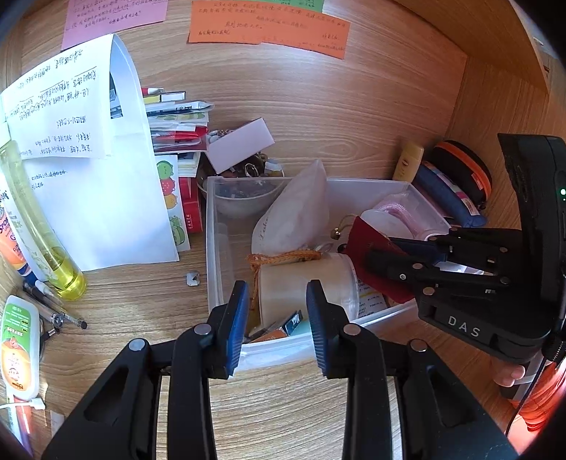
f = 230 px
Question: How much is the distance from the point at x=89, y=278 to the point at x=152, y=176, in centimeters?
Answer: Around 15.1 centimeters

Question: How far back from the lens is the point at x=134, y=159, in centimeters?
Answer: Around 13.5 centimeters

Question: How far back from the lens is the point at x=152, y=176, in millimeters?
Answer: Around 151 millimeters

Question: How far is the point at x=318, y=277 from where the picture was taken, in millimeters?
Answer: Around 148 millimeters

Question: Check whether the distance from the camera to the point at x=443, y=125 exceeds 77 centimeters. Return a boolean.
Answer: False

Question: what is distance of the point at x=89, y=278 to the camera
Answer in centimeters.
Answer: Around 17.6 centimeters

